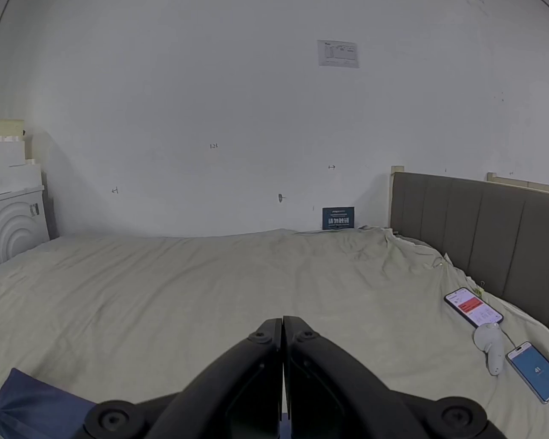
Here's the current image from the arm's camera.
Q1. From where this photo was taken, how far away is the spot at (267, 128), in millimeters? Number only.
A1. 1175

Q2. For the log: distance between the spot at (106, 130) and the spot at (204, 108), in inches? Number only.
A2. 25.2

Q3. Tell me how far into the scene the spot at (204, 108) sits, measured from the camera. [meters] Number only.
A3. 1.151

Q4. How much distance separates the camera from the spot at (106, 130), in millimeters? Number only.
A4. 1166

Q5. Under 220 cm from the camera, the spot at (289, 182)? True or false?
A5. true

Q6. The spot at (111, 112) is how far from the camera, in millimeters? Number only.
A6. 1144

